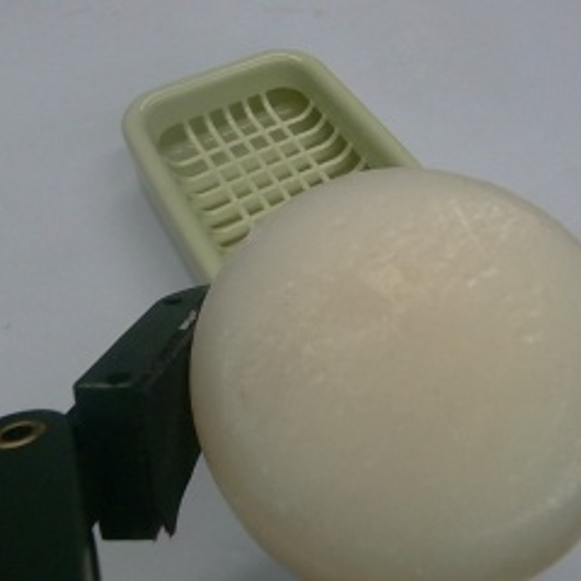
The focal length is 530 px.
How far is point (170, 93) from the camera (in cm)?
20.4
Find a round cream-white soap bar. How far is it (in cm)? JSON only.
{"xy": [415, 369], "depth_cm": 6.5}
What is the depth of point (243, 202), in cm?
19.5
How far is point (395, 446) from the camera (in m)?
0.062
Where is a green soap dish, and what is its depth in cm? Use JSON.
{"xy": [255, 129], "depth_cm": 22.1}
